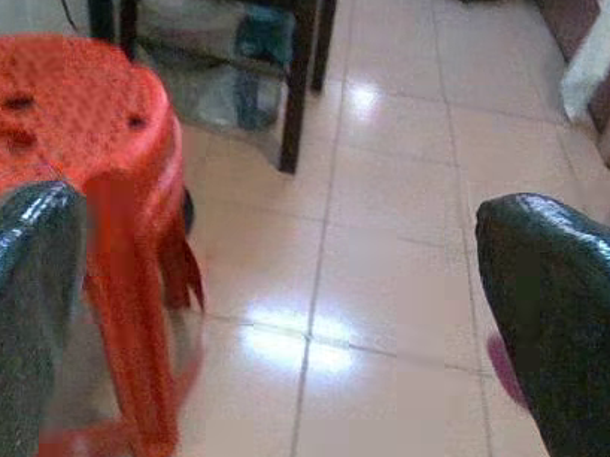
Question: whats closer to the camera point [597, 54] or point [73, 238]
Answer: Point [73, 238].

Question: What distance separates point [504, 257] from the camera? Report lengths in centimetres.
Answer: 9.6 cm.

Question: Work out how far point [455, 424] is from the camera's viewpoint. Report lengths in centimetres.
Answer: 93.8 cm.

Question: Report the depth value at point [78, 147]. Report lengths in centimetres.
Answer: 52.4 cm.

Question: Find the distance between point [251, 69] and the camera. Report lengths in centimetres.
Answer: 113.7 cm.

